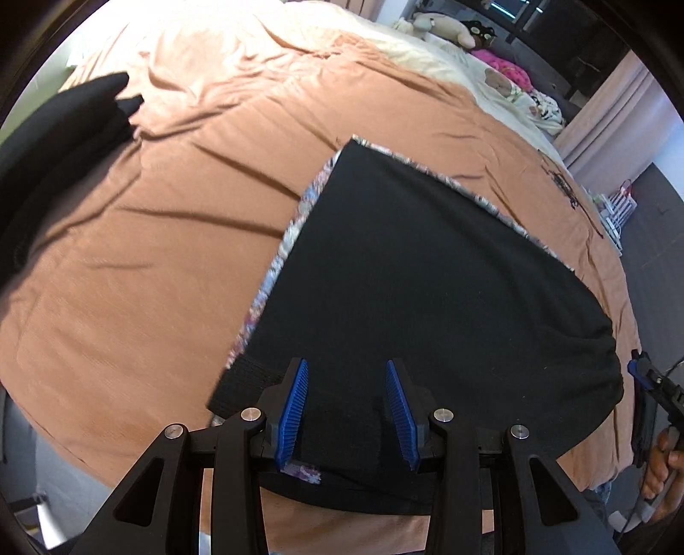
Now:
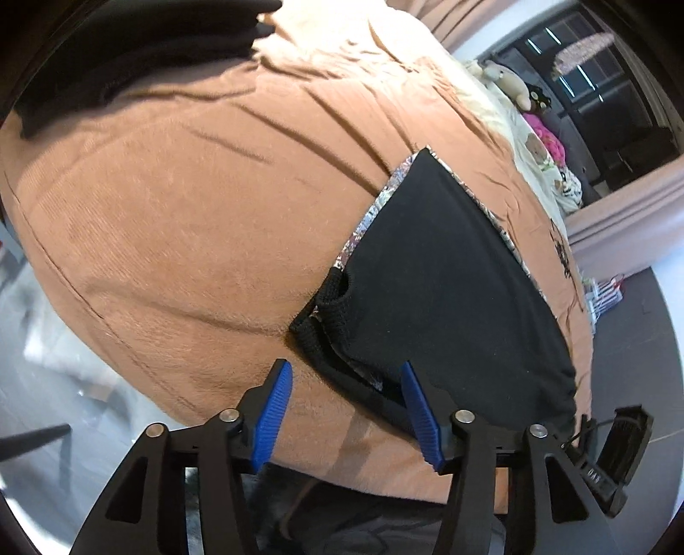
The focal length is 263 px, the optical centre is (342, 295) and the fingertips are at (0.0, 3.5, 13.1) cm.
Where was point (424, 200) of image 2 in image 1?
[357, 207]
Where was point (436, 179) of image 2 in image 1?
[372, 170]
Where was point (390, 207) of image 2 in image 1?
[306, 241]
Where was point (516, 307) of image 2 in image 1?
[515, 287]
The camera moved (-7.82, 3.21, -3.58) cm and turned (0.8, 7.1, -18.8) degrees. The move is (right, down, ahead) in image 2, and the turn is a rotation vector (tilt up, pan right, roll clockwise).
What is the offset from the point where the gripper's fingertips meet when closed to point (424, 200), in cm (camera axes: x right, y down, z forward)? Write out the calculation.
Match in image 1: (357, 207)
Lens distortion: too large to triangulate
Depth by eye ≈ 24.3 cm
Right of the camera ≈ 8.2 cm
Down from the camera ≈ -9.5 cm
Offset = (right, down, depth) − fingertips = (8.2, -9.5, 24.3) − (0.0, 3.5, 13.1) = (8.2, -13.0, 11.2) cm
If I closed now, would that point be between the fingertips? no
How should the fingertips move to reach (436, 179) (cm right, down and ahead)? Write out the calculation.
Match in image 1: (372, 170)
Lens distortion: too large to triangulate
Depth by eye ≈ 27.4 cm
Right of the camera ≈ 11.0 cm
Down from the camera ≈ -13.7 cm
Offset = (right, down, depth) − fingertips = (11.0, -13.7, 27.4) − (0.0, 3.5, 13.1) = (11.0, -17.2, 14.3) cm
If I closed now, would that point be between the fingertips? no
